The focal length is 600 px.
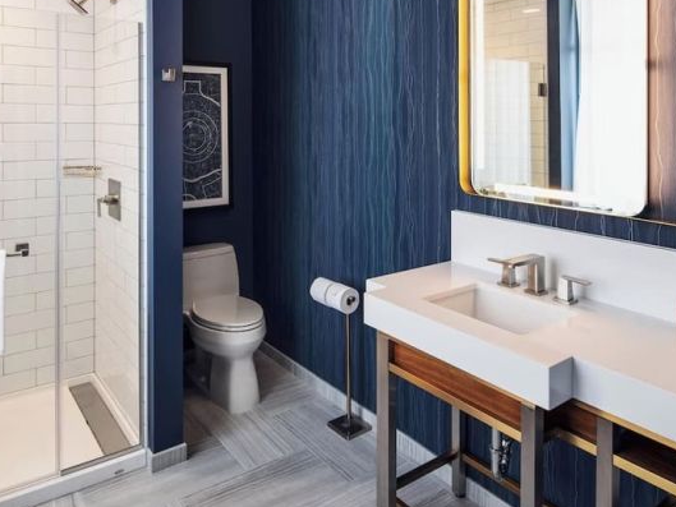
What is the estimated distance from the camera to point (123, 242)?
2539mm

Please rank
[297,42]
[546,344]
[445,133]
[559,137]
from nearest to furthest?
1. [546,344]
2. [559,137]
3. [445,133]
4. [297,42]

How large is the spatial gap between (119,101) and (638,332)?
2115 millimetres

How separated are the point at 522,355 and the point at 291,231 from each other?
2100 mm

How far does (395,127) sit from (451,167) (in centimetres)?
39

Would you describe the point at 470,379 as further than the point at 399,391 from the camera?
No

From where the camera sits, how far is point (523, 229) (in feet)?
6.49

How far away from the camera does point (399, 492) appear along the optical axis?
238 centimetres

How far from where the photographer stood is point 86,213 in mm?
2460

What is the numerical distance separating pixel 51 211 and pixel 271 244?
1388 millimetres

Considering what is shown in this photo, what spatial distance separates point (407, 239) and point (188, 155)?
1491mm

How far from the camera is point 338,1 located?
2820 mm

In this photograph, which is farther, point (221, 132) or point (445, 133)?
point (221, 132)

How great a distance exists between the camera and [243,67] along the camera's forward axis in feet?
11.7

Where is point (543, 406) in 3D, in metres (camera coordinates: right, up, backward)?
(0.45, -0.34, -1.34)

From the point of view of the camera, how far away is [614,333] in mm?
1529

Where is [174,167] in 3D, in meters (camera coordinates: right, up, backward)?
(-0.66, 0.35, -2.42)

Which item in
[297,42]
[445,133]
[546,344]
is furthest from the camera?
[297,42]

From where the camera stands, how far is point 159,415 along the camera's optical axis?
2498mm

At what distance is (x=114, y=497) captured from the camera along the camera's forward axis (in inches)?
90.8

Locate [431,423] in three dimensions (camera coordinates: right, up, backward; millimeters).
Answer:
(376, -689, -2459)

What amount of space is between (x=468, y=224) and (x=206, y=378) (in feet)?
5.89
